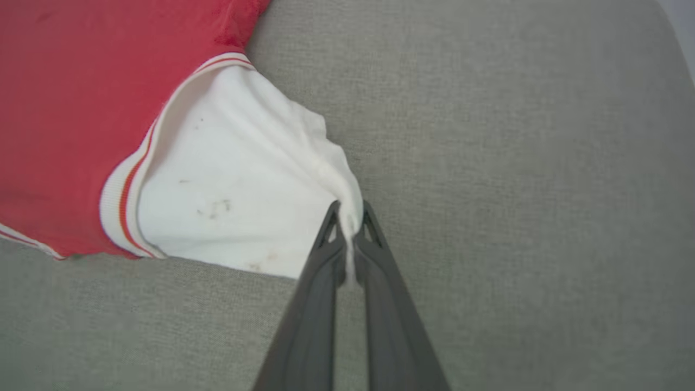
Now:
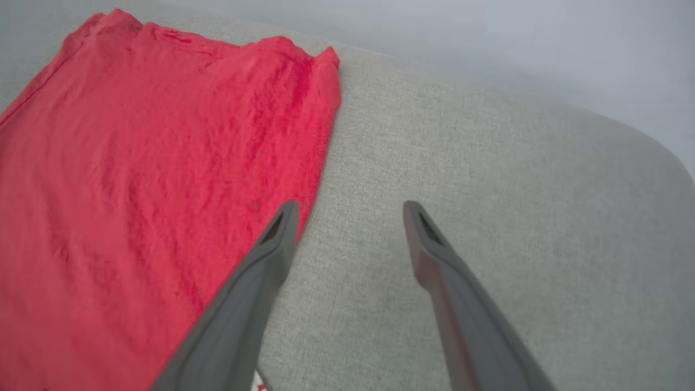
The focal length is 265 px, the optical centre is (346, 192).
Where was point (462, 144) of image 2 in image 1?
out of view
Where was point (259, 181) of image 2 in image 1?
[177, 15]
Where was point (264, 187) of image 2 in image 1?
[182, 18]
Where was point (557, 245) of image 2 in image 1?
[482, 26]
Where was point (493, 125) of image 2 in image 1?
out of view
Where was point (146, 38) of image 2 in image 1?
out of view
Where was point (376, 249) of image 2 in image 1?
[301, 47]
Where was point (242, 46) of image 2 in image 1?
out of view
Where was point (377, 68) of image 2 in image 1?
out of view
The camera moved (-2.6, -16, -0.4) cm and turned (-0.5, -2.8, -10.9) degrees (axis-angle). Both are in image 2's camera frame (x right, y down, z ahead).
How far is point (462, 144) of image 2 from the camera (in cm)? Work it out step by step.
Match in image 1: out of view, so can't triangulate
Estimated depth: about 24.0 cm
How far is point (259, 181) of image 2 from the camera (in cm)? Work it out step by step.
Match in image 1: (177, 15)
Lens distortion: small
Without the rotation = (177, 15) rotated by (0.5, 2.8, 10.9) degrees = (229, -11)
Shift in y = -11 - 181 = -192 px
Pixels from centre = -11 - 192 = -203 px
Depth = (focal length * move down - pixels from centre * move ahead) / shift = (265 * (-16) - (-203) * (-0.4)) / (-192) = (-4240 - 81.2) / (-192) = -4321.2 / (-192) = 22.5 cm
